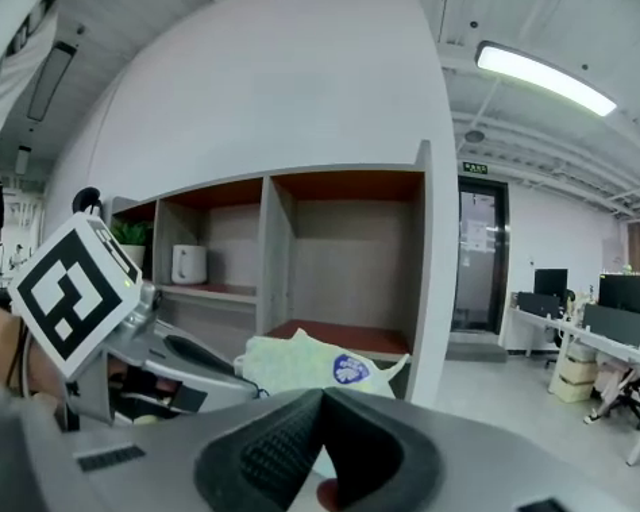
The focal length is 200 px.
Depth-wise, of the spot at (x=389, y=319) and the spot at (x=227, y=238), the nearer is the spot at (x=389, y=319).
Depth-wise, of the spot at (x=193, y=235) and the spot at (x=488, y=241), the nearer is the spot at (x=193, y=235).
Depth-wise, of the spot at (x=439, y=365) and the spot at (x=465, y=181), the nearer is the spot at (x=439, y=365).
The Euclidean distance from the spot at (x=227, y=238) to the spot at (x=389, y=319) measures 43.5 centimeters.
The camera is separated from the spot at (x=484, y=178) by 261.6 centimeters.
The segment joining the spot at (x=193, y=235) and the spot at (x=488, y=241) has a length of 356.8 centimeters.
